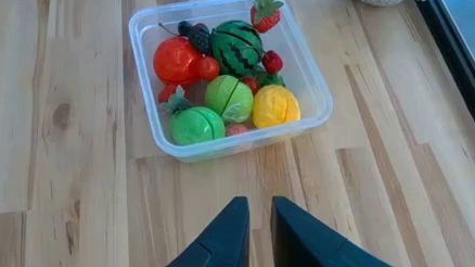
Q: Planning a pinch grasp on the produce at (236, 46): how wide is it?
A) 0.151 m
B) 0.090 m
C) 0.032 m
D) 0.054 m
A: D
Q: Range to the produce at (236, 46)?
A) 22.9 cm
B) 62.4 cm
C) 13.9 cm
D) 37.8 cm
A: D
